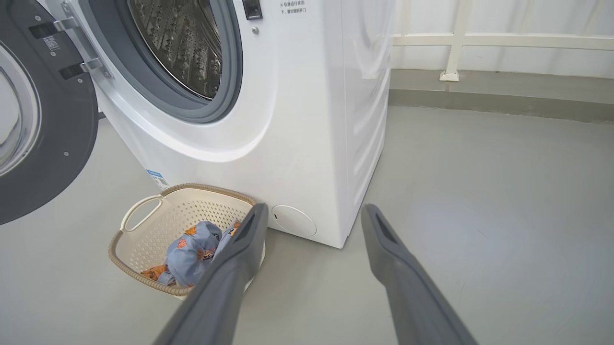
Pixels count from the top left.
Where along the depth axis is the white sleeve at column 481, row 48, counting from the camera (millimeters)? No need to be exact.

I don't see the white sleeve anywhere in the frame.

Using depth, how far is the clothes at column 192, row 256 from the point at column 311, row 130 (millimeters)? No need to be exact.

Around 352mm

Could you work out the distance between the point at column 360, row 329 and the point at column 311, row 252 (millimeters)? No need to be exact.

Around 176mm

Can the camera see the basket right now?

Yep

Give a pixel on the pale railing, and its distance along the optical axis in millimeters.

column 504, row 40, 826mm

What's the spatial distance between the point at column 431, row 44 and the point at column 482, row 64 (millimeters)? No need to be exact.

Around 279mm

